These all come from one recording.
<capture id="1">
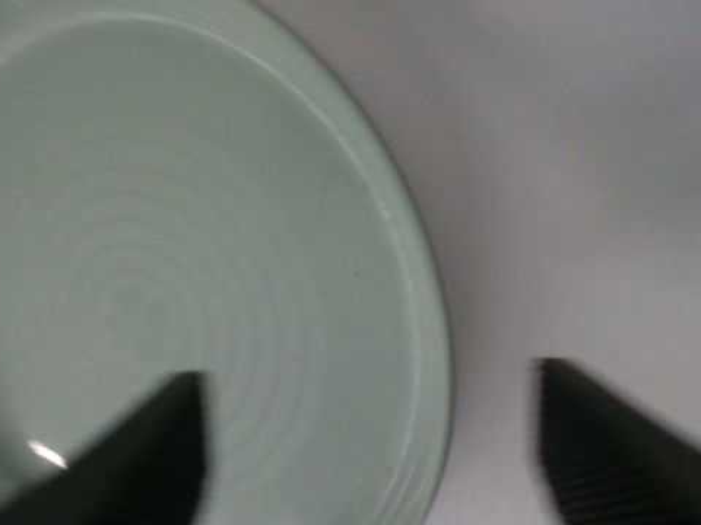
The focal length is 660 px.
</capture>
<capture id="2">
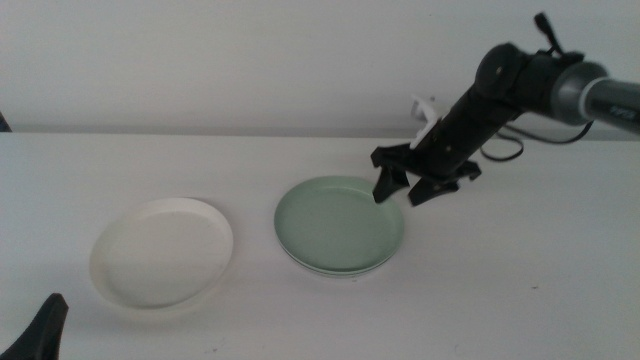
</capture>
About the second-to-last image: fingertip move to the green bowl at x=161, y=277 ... Left by 5.8 centimetres; up by 0.6 centimetres; forward by 6.8 centimetres
